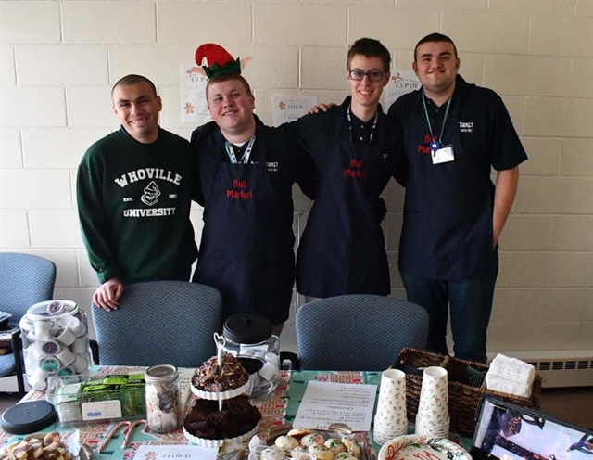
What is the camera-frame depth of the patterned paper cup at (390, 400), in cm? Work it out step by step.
Edge pixels: (389, 368), (390, 424)
Physical size across the line of sight ~ 12.3 cm
Size in the image = sqrt((390 - 389)**2 + (424 - 368)**2) = 56 px
Focal length ~ 530 px
Distance = focal length * physical size / size in the image = 530 * 12.3 / 56 = 116.4 cm
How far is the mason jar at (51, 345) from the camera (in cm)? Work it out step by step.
Edge pixels: (43, 301), (43, 390)
Physical size across the line of sight ~ 23.9 cm
Size in the image = 390 - 301 = 89 px
Distance = focal length * physical size / size in the image = 530 * 23.9 / 89 = 142.3 cm
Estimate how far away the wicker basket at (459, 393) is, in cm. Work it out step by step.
Edge pixels: (392, 366), (540, 397)
Physical size across the line of sight ~ 34.6 cm
Size in the image = sqrt((540 - 392)**2 + (397 - 366)**2) = 151 px
Distance = focal length * physical size / size in the image = 530 * 34.6 / 151 = 121.4 cm
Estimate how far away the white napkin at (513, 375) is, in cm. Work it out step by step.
Edge pixels: (487, 372), (533, 383)
Physical size across the line of sight ~ 10.7 cm
Size in the image = sqrt((533 - 487)**2 + (383 - 372)**2) = 47 px
Distance = focal length * physical size / size in the image = 530 * 10.7 / 47 = 120.7 cm
